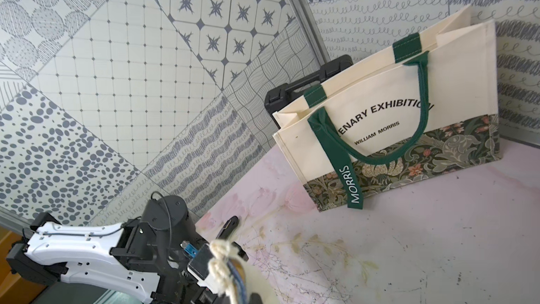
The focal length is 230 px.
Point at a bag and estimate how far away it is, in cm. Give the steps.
Pixel: (405, 114)
Edge pixels: (371, 55), (431, 176)
Span in pixels = sqrt((431 - 371)**2 + (176 - 55)**2) = 135 px
Real span ~ 25.9 cm
Depth = focal length * real span / span in pixels = 230 * 25.9 / 135 = 44.1 cm
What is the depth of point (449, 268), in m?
0.386
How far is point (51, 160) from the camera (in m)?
0.650
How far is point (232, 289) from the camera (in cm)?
8.7
